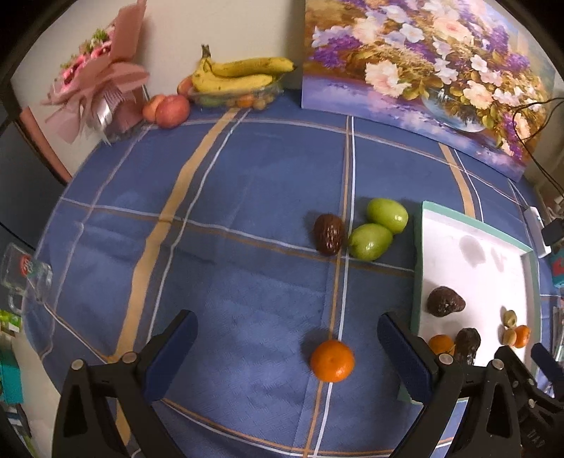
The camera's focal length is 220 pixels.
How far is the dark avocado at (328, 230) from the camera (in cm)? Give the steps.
True size ≈ 4.3 cm
Edge pixels: (327, 213), (331, 256)
Size in the image = √((331 - 327)² + (256 - 213)²) = 43 px
Distance from the camera = focal length × true size / size in the image = 220 × 4.3 / 43 = 22.0 cm
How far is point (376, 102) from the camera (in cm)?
30.5
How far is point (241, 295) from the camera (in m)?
0.210
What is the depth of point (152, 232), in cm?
24.3
